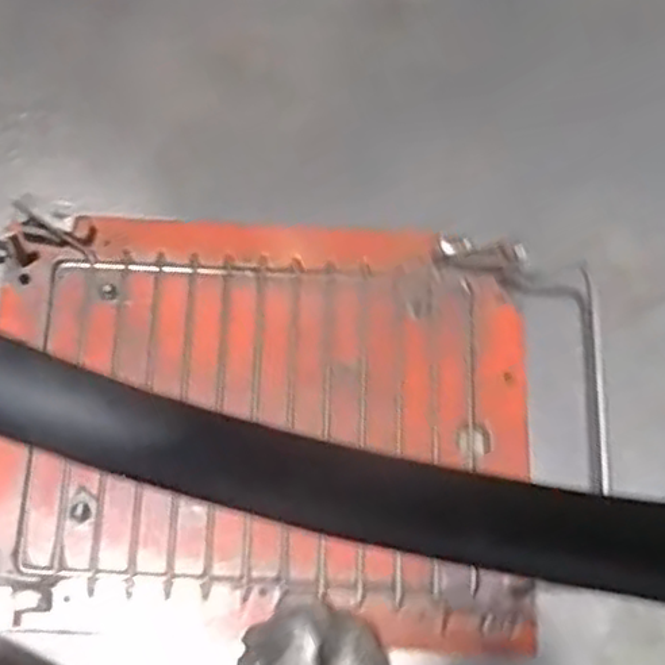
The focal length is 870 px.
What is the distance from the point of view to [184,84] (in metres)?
0.578

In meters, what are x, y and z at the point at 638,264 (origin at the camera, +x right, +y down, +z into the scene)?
(0.183, -0.038, 0.557)

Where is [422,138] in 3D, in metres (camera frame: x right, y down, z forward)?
(0.055, -0.121, 0.586)

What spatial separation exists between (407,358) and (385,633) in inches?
6.09

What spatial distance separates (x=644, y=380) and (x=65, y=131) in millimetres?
383

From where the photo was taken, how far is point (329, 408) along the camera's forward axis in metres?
0.495

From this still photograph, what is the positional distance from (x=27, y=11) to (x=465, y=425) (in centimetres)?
40.7

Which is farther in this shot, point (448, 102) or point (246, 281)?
point (448, 102)

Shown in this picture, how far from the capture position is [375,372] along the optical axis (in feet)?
1.657

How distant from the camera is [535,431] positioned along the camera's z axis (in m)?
0.510

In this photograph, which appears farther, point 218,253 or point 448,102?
point 448,102

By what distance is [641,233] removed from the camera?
56.7 centimetres

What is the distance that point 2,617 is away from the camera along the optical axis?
41.0 centimetres

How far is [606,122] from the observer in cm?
59.9

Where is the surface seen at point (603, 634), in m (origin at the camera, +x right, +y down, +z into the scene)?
(0.141, 0.159, 0.456)

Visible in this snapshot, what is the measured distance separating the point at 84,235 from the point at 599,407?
309mm

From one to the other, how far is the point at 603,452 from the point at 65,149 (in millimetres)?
374

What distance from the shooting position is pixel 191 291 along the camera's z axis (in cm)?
50.9

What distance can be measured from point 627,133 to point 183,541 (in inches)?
15.07

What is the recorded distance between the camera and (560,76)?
610mm
